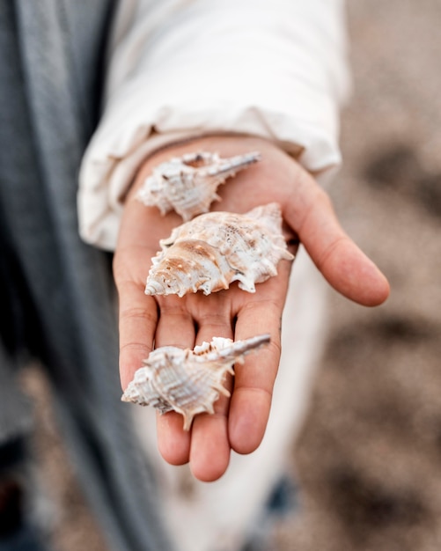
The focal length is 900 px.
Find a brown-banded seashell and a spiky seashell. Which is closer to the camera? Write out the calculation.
Brown-banded seashell: at (188, 377), depth ≈ 41.6 cm
Spiky seashell: at (219, 252), depth ≈ 46.6 cm
Comparison: 41.6 < 46.6
Closer: brown-banded seashell
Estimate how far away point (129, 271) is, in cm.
45.6
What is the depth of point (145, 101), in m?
0.494
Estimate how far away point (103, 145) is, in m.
0.495
